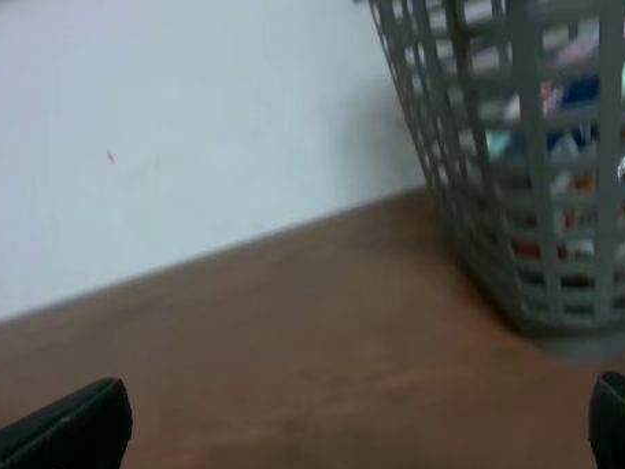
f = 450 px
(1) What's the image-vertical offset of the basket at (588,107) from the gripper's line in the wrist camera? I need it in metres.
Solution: up 0.041
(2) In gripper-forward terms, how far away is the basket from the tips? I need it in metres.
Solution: 0.136
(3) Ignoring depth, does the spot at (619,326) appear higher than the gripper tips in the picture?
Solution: yes
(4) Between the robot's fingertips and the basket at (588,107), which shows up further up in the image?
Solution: the basket at (588,107)
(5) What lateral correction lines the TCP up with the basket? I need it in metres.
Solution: right 0.112
